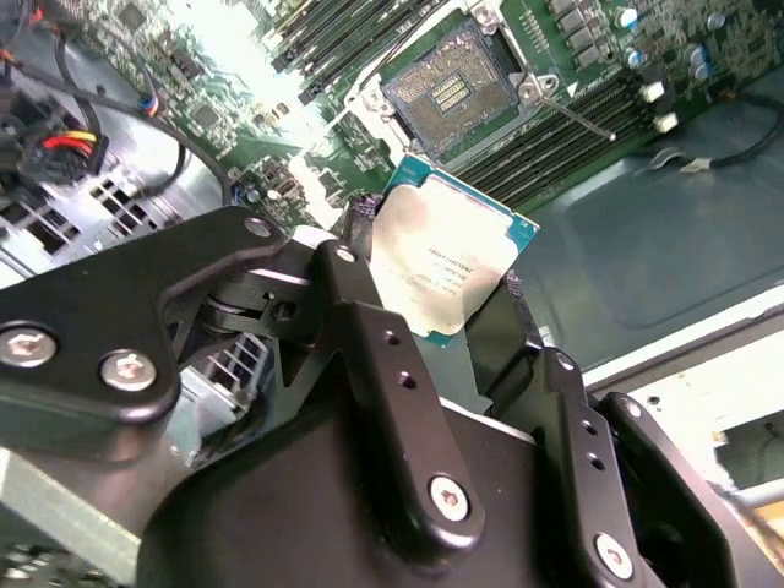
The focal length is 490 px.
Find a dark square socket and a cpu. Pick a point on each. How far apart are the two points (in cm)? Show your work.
Dark square socket: pixel (456, 92), depth: about 26.7 cm
Cpu: pixel (447, 251), depth: about 14.3 cm
Difference in the image plane: about 10.0 cm
Depth difference = 26.7 - 14.3 = 12.4 cm
Total distance = sqrt(difference in the image plane^2 + depth difference^2) = sqrt(10.0^2 + 12.4^2) = 15.9 cm
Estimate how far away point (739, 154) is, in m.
0.230
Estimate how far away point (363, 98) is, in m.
0.266
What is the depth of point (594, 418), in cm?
10.0
